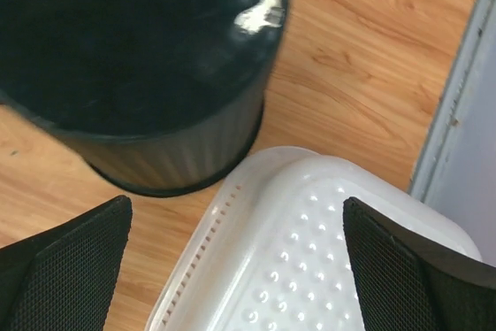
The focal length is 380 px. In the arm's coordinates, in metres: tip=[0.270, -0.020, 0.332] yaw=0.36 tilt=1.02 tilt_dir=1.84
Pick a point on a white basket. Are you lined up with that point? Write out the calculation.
White basket: pixel (296, 282)
Going straight down, the gripper lands at: (207, 211)
Error right in the picture ≈ 0.070 m
Error up in the picture ≈ -0.061 m
Picture right, in the arm's axes = (cos(yaw), sin(yaw)) = (cos(0.36), sin(0.36)) = (0.936, 0.352)
Picture up, in the arm's axes = (-sin(yaw), cos(yaw)) = (-0.352, 0.936)
Move = error right * picture right + error up * picture up = 0.070 * (0.936, 0.352) + (-0.061) * (-0.352, 0.936) = (0.087, -0.032) m
Goal = tip + move = (0.270, -0.020) + (0.087, -0.032) = (0.357, -0.052) m
Length of the move = sqrt(0.087^2 + (-0.032)^2) = 0.093 m
Lined up (within 0.02 m)? 0.093 >= 0.02, so no
